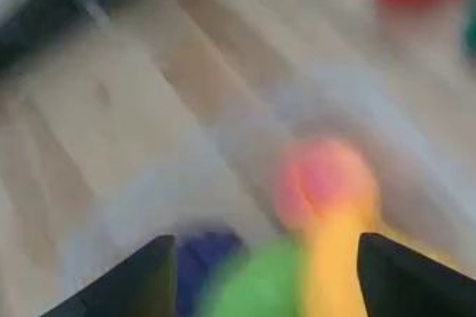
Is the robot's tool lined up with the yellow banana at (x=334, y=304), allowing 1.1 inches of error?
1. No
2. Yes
1. No
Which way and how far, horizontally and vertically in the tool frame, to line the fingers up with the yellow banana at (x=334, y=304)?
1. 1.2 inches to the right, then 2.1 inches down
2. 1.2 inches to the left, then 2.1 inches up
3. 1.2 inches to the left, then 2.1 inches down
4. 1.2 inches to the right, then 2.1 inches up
1. 1.2 inches to the right, then 2.1 inches down
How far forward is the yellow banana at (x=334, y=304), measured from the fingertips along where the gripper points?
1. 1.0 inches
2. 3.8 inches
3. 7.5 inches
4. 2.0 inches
4. 2.0 inches
